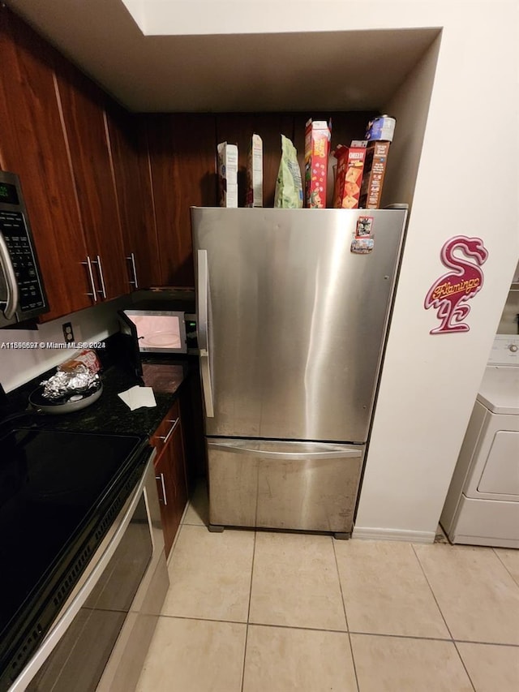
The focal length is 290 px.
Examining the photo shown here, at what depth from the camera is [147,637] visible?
43.8 inches

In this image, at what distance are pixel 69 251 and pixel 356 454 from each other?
5.07 ft

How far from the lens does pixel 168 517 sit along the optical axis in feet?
4.60

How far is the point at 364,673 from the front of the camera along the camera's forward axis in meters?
1.12

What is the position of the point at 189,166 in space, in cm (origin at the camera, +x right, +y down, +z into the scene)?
(-39, -101, 162)

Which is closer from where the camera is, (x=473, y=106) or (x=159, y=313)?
(x=473, y=106)

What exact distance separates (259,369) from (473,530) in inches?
57.6

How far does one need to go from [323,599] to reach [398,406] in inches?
38.0

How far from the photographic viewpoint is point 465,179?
108 centimetres

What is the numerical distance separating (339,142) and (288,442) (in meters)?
1.61

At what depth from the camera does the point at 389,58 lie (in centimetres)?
112

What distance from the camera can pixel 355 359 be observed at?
4.18ft

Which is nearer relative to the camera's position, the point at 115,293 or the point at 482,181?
the point at 482,181

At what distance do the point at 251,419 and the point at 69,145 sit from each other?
1.34m

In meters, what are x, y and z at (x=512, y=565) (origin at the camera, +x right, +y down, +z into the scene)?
(1.33, 1.15, 1.51)

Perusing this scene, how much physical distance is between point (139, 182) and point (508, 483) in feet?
8.26

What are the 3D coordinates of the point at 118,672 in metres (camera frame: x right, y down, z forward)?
(-0.43, 1.00, 0.89)

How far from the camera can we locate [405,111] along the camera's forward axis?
4.04ft

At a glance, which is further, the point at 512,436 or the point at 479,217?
the point at 512,436

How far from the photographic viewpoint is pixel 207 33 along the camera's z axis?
101cm

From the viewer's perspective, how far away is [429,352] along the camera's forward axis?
1.29 m
